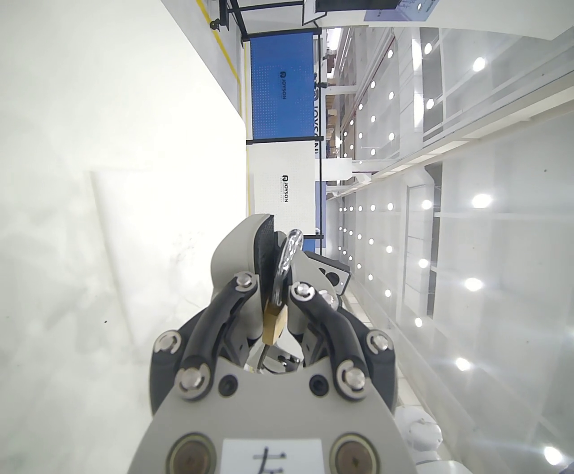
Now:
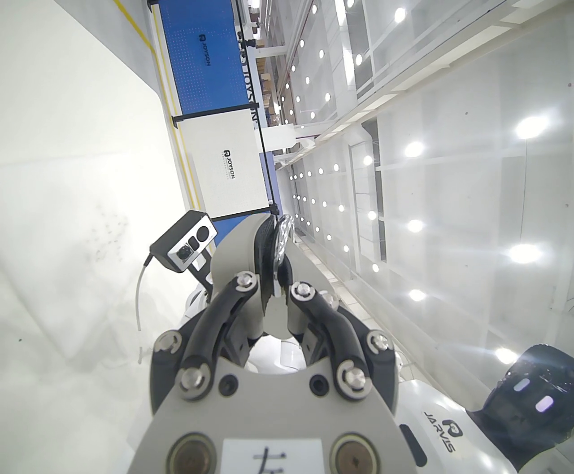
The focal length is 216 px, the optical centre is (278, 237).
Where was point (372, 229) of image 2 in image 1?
[421, 278]
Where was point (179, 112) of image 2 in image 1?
[250, 137]
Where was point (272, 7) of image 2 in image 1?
[349, 50]
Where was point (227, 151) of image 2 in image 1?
[285, 177]
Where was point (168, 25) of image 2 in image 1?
[255, 61]
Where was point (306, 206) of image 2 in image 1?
[352, 240]
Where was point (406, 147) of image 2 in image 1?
[473, 196]
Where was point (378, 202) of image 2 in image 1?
[432, 250]
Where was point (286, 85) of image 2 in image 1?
[350, 121]
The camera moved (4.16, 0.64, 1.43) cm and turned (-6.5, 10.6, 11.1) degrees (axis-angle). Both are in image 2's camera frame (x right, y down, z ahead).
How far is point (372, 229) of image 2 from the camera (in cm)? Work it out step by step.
In image 1: (421, 278)
Lens distortion: small
Without the rotation = (421, 278) rotated by (6.5, -10.6, -11.1) degrees = (371, 229)
Disparity in x = 371 − 372 = -1 px, too small to triangulate
Depth by eye ≈ 786.9 cm
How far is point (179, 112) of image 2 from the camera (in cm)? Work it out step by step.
In image 1: (250, 137)
Lens distortion: small
Without the rotation = (250, 137) rotated by (6.5, -10.6, -11.1) degrees = (181, 112)
Disparity in x = 181 − 179 = 2 px, too small to triangulate
Depth by eye ≈ 268.9 cm
